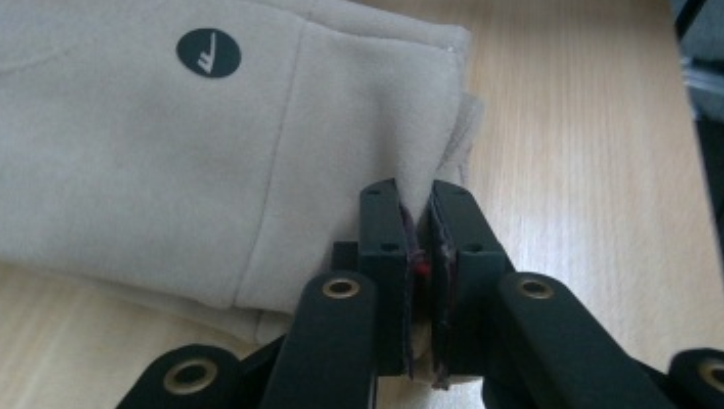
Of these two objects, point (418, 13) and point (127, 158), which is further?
point (418, 13)

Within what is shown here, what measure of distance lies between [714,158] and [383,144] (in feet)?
0.647

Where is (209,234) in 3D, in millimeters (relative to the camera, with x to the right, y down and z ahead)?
(-36, 7, 106)

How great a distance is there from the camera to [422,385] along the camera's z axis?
0.115m

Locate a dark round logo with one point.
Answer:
[209,54]

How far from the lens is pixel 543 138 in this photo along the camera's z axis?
0.158 meters

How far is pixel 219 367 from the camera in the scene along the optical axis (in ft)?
0.194

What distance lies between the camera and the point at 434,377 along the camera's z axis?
88mm

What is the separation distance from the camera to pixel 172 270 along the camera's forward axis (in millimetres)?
102

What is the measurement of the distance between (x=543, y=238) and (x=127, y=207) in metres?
0.117

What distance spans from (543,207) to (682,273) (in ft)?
0.148

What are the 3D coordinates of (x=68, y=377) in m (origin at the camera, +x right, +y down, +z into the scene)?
(-0.074, 0.044, 0.113)

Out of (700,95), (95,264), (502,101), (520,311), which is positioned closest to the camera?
(520,311)

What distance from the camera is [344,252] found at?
0.093 m

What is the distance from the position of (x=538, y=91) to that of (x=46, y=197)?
0.162 m

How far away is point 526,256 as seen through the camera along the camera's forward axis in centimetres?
13.4

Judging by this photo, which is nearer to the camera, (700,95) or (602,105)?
(602,105)

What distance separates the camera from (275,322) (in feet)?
0.339
